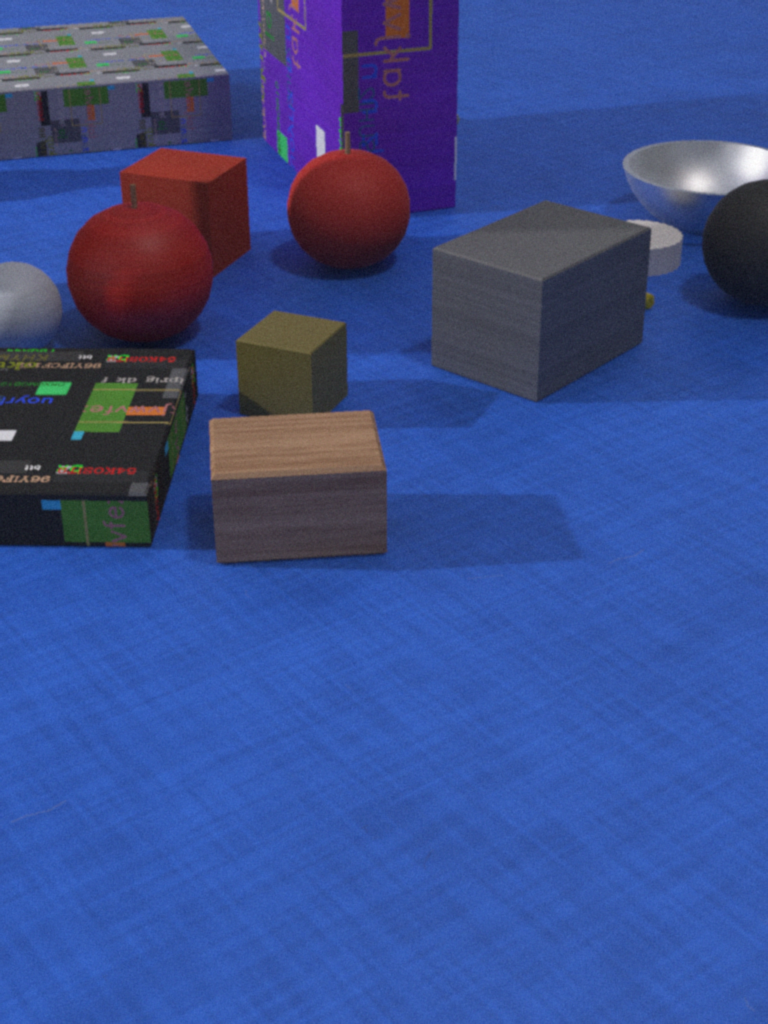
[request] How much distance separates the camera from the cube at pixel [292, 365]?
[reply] 608mm.
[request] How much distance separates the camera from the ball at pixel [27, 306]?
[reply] 657mm.
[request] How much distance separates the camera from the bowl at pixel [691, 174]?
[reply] 845mm.
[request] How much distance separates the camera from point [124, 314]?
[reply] 662mm.
